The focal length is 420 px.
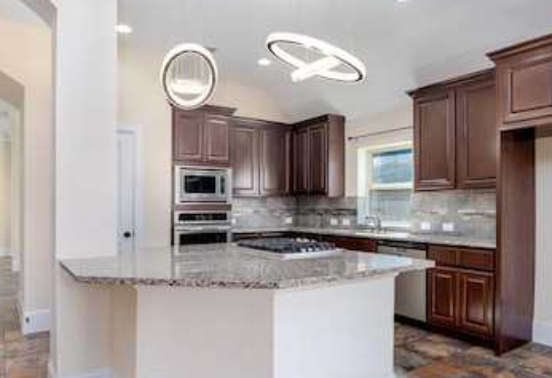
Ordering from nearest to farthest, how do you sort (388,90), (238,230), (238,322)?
(238,322) < (388,90) < (238,230)

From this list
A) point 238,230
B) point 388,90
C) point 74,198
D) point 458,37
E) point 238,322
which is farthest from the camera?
point 238,230

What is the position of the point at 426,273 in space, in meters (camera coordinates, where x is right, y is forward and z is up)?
(1.47, 3.98, -0.83)

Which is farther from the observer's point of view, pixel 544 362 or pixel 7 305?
pixel 7 305

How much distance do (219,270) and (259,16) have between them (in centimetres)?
269

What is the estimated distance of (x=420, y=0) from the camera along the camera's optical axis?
11.4 ft

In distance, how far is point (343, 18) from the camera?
3849 mm

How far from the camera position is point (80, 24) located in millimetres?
2640

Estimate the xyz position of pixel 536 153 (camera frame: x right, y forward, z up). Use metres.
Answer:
(2.35, 3.68, 0.31)

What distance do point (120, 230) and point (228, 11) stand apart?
2.62 metres

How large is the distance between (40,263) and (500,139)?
4330 mm

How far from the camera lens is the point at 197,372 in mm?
2099

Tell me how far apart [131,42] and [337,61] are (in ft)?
9.77

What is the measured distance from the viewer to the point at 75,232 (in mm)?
2567

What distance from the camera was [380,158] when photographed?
5.49 meters

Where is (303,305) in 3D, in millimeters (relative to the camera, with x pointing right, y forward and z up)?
(149, 2121, -603)

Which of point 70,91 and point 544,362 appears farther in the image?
point 544,362

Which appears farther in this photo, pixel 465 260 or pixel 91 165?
pixel 465 260

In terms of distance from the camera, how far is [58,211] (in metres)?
2.52

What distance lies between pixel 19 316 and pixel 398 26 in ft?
15.9

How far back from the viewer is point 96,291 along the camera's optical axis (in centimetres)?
257

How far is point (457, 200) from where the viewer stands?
4403mm

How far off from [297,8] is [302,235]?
311cm
